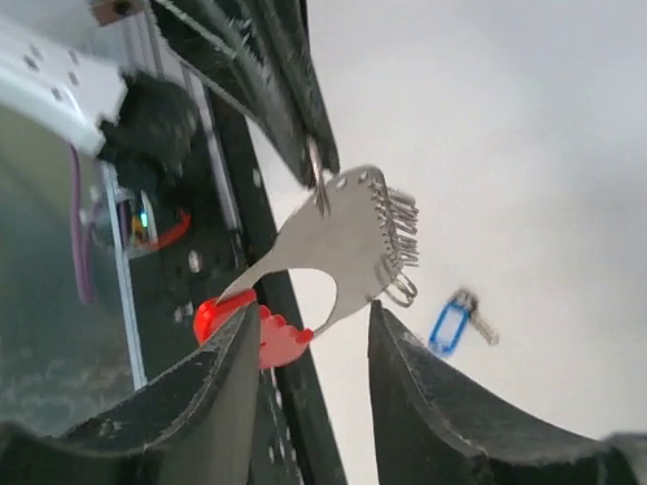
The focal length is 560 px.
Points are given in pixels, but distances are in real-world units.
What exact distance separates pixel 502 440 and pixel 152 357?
19.24 inches

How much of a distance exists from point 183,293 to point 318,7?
0.369 metres

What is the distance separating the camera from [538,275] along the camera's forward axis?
0.490 meters

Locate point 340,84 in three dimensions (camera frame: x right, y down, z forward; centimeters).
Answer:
(1.8, -16.9, 60.7)

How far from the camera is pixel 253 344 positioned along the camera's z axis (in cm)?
11.2

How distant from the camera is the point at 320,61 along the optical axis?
62.4cm

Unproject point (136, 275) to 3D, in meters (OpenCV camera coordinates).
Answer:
(-0.185, 0.033, 0.549)

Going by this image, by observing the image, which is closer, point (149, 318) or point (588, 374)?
point (588, 374)

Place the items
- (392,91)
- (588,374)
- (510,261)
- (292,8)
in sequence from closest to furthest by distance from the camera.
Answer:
1. (292,8)
2. (588,374)
3. (510,261)
4. (392,91)

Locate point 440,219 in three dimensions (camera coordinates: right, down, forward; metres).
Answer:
(0.109, -0.021, 0.527)

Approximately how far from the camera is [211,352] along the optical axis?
10.7cm

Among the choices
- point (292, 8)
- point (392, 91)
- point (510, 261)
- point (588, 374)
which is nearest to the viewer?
point (292, 8)

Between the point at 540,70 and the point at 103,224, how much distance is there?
477 millimetres

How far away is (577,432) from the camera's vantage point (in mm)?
436

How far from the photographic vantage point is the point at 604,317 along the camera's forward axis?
1.533 feet

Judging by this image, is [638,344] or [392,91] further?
[392,91]

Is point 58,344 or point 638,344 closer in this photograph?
point 638,344

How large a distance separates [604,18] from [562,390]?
38.9cm

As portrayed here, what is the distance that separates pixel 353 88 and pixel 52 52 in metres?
0.298

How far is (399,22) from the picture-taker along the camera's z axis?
62.7 cm

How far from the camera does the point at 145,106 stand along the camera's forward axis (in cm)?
45.3

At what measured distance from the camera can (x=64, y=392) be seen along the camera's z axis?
51.5cm

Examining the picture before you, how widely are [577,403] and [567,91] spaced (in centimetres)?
30.3
